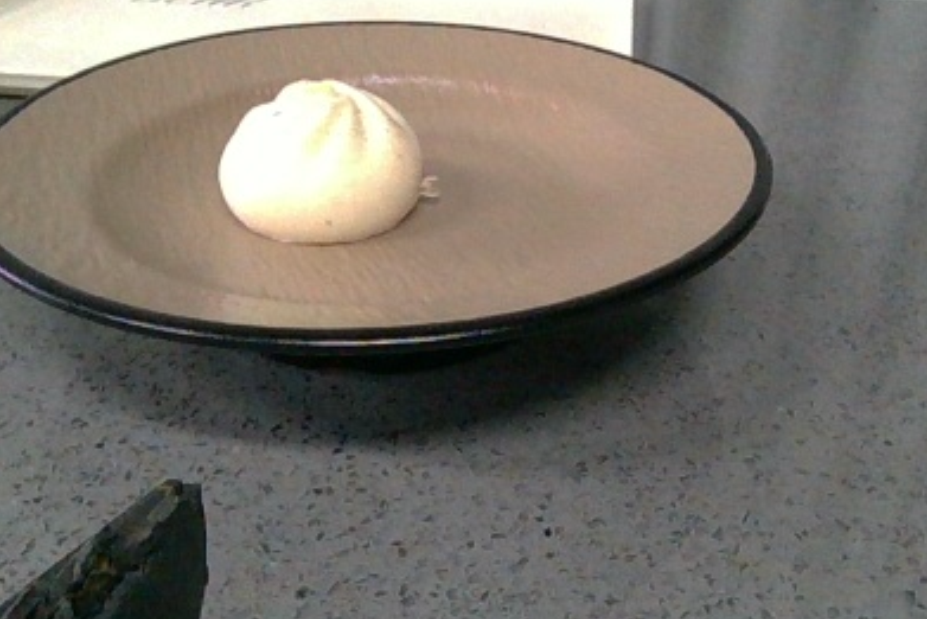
[request] where's the cream-white pleated bun relative to the fingertips? xyz in inches, axes x right, y down, z forward
[reply] (-2.1, -2.3, 5.9)
